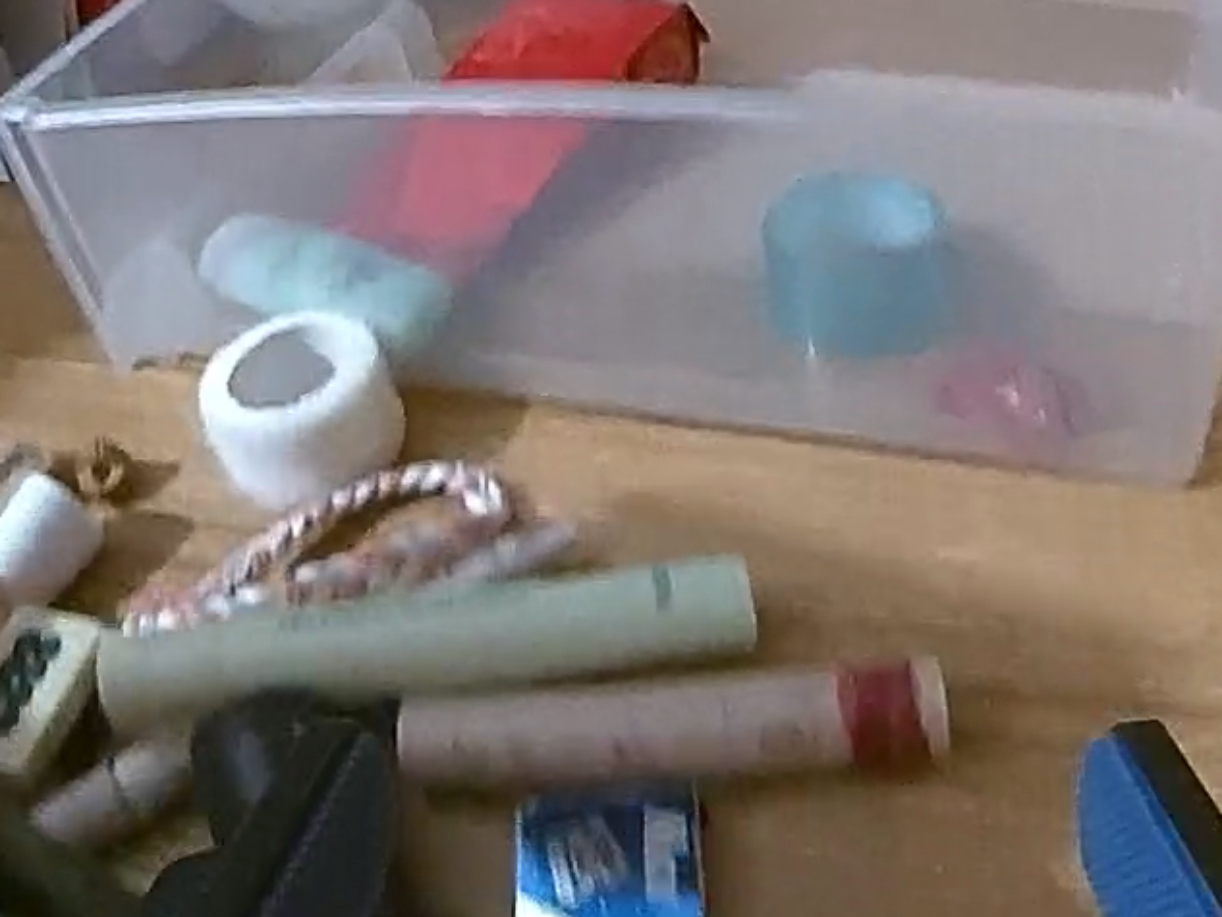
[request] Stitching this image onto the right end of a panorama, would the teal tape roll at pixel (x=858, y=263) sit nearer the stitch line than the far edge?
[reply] no
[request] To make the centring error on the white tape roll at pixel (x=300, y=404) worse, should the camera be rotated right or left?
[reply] right
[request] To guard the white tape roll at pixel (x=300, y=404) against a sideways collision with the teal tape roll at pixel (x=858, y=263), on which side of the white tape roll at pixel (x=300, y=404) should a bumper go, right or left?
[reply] right
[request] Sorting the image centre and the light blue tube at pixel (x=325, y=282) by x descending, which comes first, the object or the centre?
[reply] the centre
